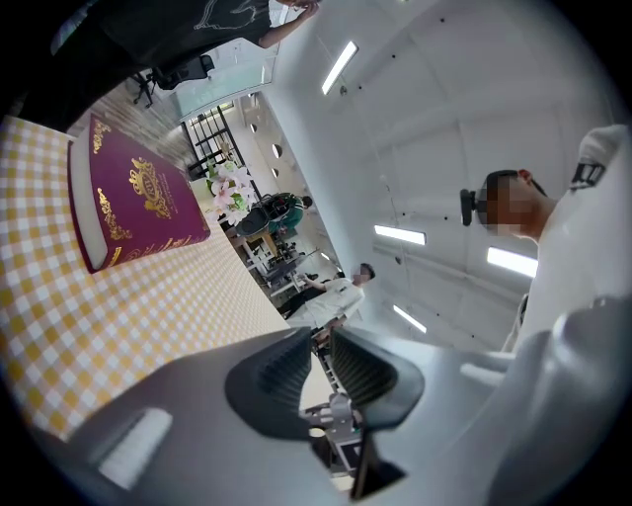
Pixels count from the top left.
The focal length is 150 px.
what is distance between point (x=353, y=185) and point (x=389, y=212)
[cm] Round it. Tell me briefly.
Going straight from point (x=353, y=185) to point (x=389, y=212) covers 126 cm.
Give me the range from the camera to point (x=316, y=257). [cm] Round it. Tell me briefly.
In camera coordinates, point (x=316, y=257) has a depth of 735 cm.
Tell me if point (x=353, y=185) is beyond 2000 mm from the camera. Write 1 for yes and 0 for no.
1
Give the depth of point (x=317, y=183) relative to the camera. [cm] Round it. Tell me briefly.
Point (x=317, y=183) sits 361 cm from the camera.
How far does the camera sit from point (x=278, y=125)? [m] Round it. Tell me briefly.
The range from the camera to point (x=278, y=125) is 2.93 m.
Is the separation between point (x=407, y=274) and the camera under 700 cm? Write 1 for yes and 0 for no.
1
